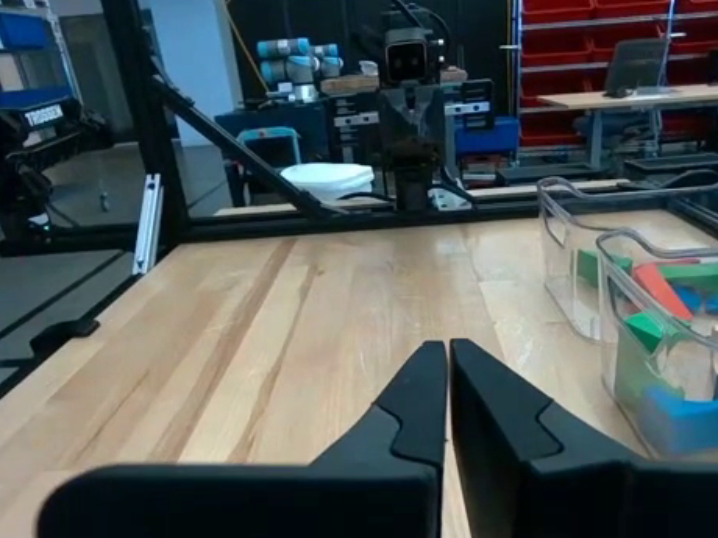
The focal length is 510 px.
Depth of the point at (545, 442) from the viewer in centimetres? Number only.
6.2
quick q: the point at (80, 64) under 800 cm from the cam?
yes
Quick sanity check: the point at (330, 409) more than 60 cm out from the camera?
no
